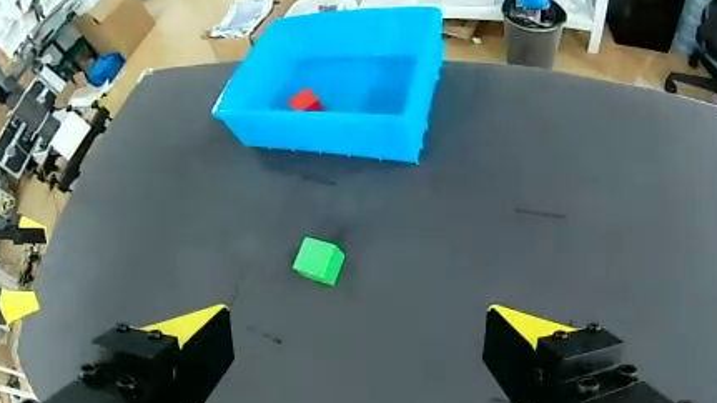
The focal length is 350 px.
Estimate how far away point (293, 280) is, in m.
0.311
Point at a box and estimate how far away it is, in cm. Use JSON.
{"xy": [318, 139], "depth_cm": 34.4}
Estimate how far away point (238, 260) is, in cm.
33.6
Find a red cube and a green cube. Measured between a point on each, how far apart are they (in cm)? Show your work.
Red cube: at (305, 100), depth ≈ 37.4 cm
Green cube: at (318, 262), depth ≈ 28.2 cm
Gap in the image plane ≈ 16.0 cm
Depth gap = 37.4 - 28.2 = 9.2 cm
Straight-line distance = √(gap in the image plane² + depth gap²) = √(16.0² + 9.2²) = 18.5 cm
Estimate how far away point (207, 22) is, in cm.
223.7
